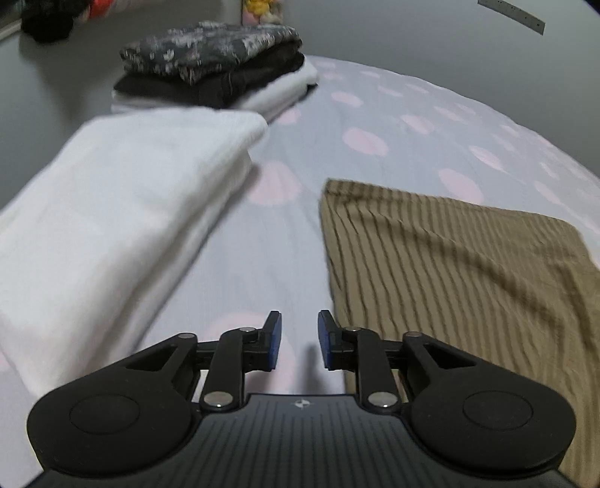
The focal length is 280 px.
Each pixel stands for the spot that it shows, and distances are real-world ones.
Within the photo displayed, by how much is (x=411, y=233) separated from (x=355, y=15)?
1709 mm

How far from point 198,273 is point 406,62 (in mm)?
1727

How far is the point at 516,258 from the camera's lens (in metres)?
0.250

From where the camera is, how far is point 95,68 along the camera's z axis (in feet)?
2.537

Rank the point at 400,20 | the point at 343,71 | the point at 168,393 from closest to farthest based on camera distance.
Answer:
the point at 168,393 < the point at 343,71 < the point at 400,20

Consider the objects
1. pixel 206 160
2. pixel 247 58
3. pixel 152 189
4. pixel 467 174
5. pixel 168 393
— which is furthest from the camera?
pixel 467 174

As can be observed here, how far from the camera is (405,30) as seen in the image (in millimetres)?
1161

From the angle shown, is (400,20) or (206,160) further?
(400,20)

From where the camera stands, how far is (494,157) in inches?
16.84

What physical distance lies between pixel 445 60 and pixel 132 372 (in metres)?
1.811

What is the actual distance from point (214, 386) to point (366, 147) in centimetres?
37.4

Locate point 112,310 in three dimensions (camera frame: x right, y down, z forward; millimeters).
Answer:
(-121, 39, 147)

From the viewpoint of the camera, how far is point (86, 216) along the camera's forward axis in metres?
0.164

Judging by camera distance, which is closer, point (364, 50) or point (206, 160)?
point (206, 160)

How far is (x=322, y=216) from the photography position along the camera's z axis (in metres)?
0.267

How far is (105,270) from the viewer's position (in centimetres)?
14.3

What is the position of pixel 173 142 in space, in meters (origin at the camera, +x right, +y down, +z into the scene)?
(-0.117, -0.098, 0.223)

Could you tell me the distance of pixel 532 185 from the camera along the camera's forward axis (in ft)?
1.261

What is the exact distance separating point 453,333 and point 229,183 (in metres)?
0.236

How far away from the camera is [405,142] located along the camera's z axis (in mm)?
397

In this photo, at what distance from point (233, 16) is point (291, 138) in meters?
1.706

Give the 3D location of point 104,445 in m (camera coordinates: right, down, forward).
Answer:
(-0.041, 0.040, 0.036)
